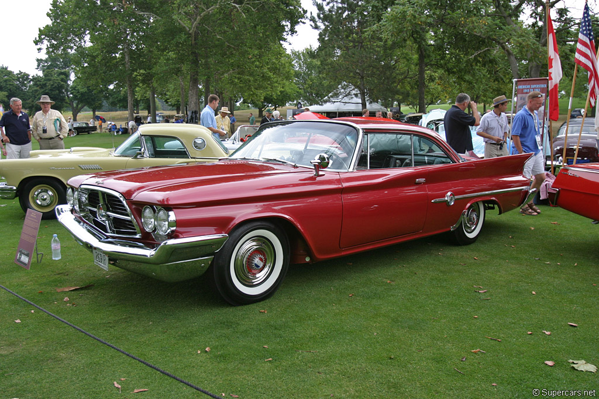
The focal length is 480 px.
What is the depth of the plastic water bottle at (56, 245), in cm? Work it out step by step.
Edges: (54, 234), (57, 260)
Physical size ≈ 28.4 cm
Size in pixels = √((57 - 54)² + (260 - 234)²) = 26 px
Depth = focal length · physical size / size in pixels = 480 · 28.4 / 26 = 524.3 cm
